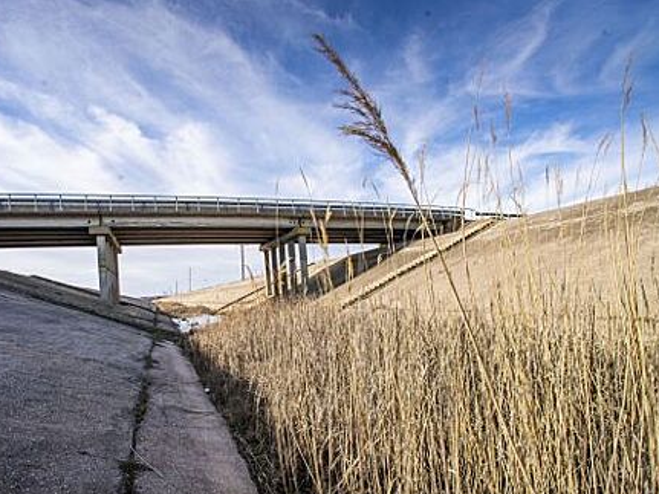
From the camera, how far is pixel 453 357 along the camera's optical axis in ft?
8.82

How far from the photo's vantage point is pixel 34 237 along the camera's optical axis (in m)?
20.0

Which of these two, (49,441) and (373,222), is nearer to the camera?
(49,441)

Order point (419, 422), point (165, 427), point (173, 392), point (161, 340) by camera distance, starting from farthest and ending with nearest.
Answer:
point (161, 340) > point (173, 392) > point (165, 427) > point (419, 422)

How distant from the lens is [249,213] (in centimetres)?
2202

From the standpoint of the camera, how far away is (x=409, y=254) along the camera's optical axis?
18761 millimetres

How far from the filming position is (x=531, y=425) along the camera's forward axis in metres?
1.69

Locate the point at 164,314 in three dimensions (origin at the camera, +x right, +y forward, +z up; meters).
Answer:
(-8.63, 20.05, -3.51)

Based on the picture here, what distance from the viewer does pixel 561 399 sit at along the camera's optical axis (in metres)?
1.73

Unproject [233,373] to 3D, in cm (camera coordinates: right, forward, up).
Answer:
(-118, 478, -154)

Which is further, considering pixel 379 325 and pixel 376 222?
pixel 376 222

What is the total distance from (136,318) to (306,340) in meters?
10.6

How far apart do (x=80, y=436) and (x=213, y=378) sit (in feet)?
9.45

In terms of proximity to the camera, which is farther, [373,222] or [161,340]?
[373,222]

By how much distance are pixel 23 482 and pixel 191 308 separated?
84.5 ft

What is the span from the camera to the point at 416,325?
3.26 meters

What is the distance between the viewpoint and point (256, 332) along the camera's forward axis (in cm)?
558

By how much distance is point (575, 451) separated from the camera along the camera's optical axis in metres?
1.82

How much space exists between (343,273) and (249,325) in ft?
57.5

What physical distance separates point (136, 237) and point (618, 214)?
24.3 m

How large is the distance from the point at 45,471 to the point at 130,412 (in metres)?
1.11

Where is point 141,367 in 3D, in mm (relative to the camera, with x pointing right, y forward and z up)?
(-2156, 4383, -1382)

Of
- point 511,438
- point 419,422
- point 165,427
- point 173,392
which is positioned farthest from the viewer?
point 173,392
